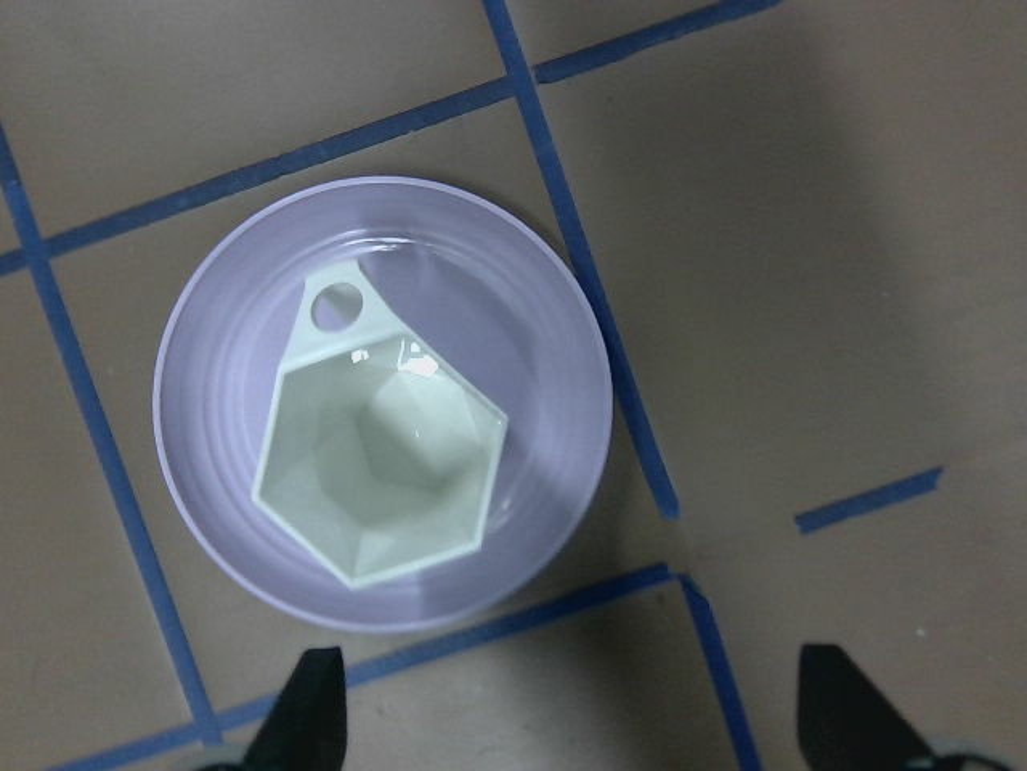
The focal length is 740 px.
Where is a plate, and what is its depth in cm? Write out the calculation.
Location: (454, 264)
Endpoints: (177, 506), (586, 302)
Apparent size = sqrt((586 - 177)^2 + (506 - 302)^2) = 457 px
Real size: about 19.8 cm
Depth = focal length * real size / apparent size = 740 * 19.8 / 457 = 32.1 cm
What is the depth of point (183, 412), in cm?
33.1
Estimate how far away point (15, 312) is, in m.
0.34
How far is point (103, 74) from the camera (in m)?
0.34
